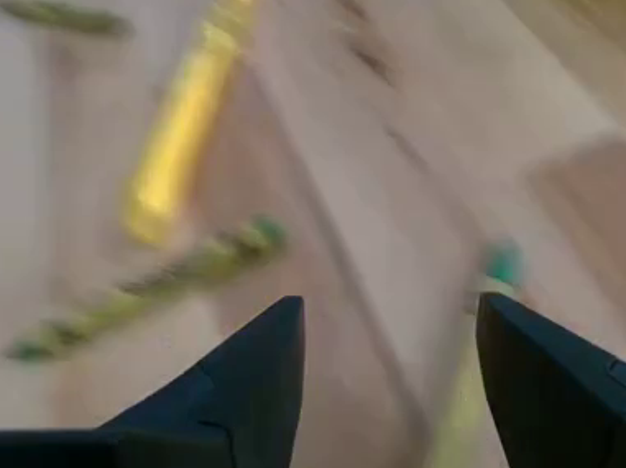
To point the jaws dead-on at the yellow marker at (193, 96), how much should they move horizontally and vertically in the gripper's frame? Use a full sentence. The gripper should go 0.063 meters to the left and 0.032 meters up.
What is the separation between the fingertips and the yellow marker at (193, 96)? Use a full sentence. Measured from the fingertips, the yellow marker at (193, 96) is 0.124 meters away.
